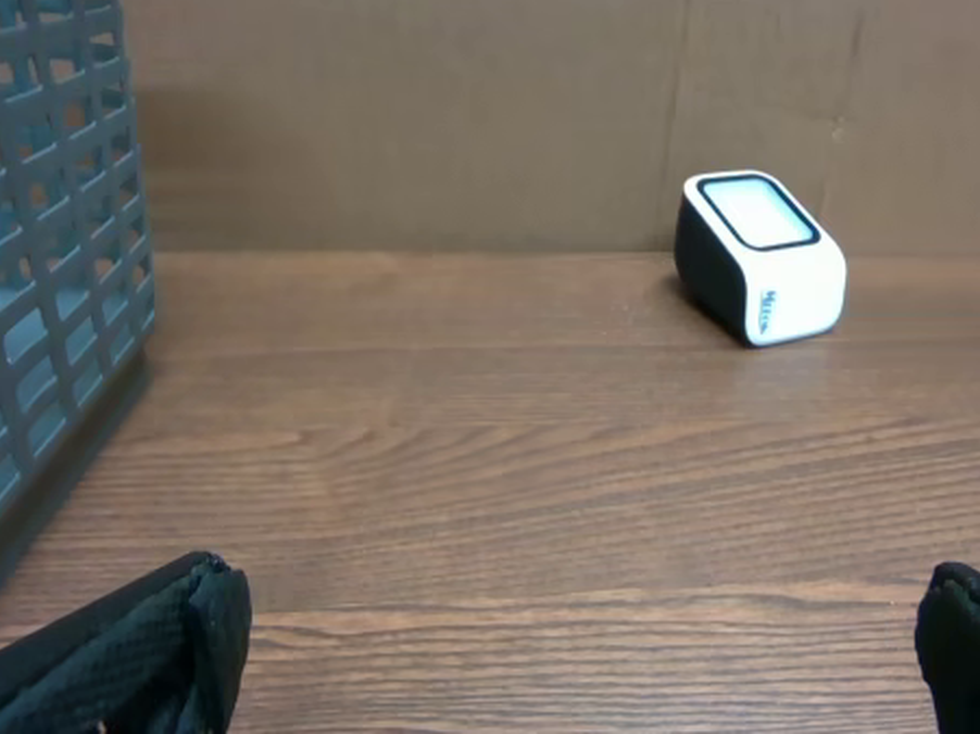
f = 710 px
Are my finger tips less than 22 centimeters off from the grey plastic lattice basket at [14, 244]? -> No.
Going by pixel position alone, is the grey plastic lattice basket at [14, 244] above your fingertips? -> Yes.
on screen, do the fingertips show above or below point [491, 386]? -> Below.
